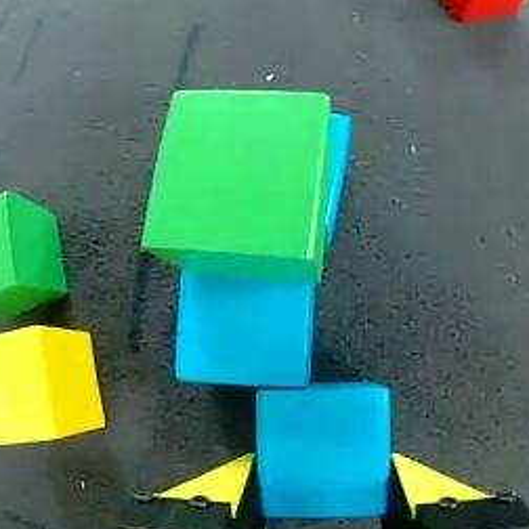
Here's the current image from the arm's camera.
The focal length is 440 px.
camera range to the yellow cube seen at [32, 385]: 9.6 cm.
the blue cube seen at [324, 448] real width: 3.1 cm.
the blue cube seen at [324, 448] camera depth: 9.8 cm.
